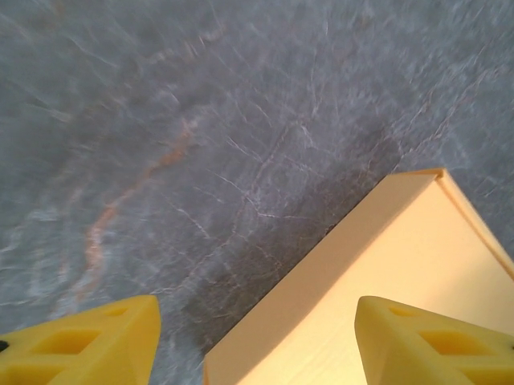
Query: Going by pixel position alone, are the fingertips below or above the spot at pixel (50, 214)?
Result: In the photo, the fingertips are below the spot at pixel (50, 214).
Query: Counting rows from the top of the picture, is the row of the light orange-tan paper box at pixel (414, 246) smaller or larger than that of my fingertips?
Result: The row number is smaller for the light orange-tan paper box at pixel (414, 246).
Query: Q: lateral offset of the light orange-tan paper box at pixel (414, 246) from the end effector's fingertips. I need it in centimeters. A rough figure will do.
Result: About 7 cm to the right, I think.
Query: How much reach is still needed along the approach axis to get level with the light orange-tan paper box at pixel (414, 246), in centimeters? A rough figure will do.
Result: 5 cm.
